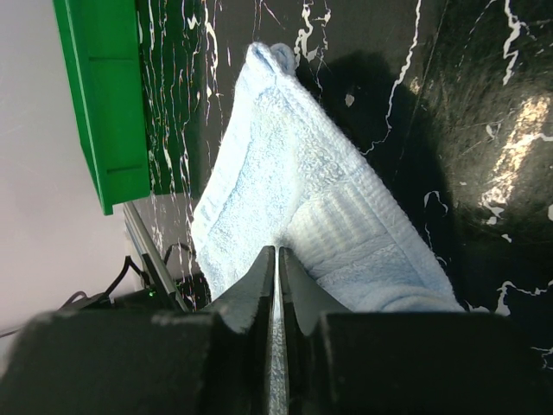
Between pixel (160, 155) and pixel (289, 129), the object deeper in the scene is pixel (160, 155).
The photo places pixel (20, 29) at a depth of 51.5 cm.
As the crow flies, pixel (160, 155) to pixel (282, 292) is 32.0 cm.
The real-world distance between pixel (225, 220) and pixel (282, 199) is approximately 5.5 cm.
In terms of distance to the camera, between pixel (215, 54) and pixel (282, 292) the larger belongs to pixel (215, 54).
Looking through the camera, pixel (282, 199) is about 13.9 cm away.
Measured point to point, pixel (289, 129) and pixel (215, 54) are 11.7 cm apart.
